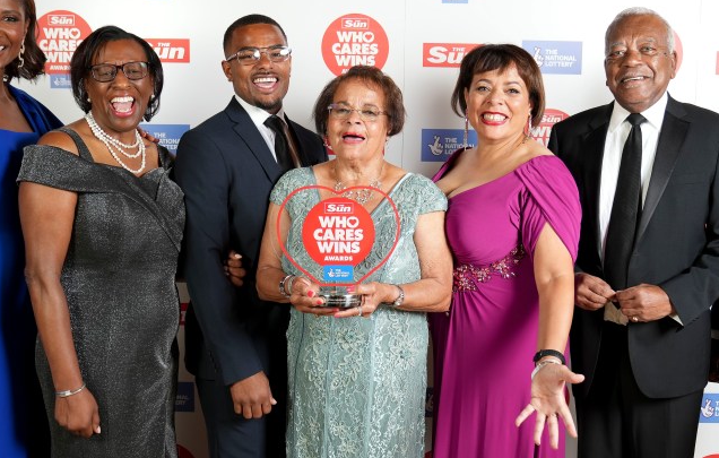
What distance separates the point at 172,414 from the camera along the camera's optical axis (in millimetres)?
1969

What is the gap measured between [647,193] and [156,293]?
55.7 inches

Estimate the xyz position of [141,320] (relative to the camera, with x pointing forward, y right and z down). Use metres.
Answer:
(1.79, -0.57, 0.24)

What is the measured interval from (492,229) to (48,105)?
219 cm

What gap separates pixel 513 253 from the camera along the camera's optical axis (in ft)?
6.09

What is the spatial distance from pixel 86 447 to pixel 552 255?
1310 mm

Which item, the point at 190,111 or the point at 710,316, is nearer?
the point at 710,316

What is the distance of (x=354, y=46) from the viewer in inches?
114

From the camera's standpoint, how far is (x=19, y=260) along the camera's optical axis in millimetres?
1916

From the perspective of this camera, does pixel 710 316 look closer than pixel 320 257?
No

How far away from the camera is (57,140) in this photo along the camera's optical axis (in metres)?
1.74

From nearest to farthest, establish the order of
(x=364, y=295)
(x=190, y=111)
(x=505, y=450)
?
(x=364, y=295), (x=505, y=450), (x=190, y=111)

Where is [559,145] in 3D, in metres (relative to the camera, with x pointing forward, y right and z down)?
(2.20, 0.65, -0.27)

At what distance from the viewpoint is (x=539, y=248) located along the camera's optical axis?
69.1 inches

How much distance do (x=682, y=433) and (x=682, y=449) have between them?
2.0 inches

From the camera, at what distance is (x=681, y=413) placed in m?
1.97

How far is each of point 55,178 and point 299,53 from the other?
148 cm

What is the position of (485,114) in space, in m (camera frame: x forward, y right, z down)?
(1.93, 0.36, -0.33)

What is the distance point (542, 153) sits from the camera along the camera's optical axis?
1.90 m

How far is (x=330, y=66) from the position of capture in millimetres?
2920

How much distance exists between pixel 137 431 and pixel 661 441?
151cm

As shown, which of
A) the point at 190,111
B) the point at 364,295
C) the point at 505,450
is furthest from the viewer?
the point at 190,111

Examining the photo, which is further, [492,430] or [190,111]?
[190,111]
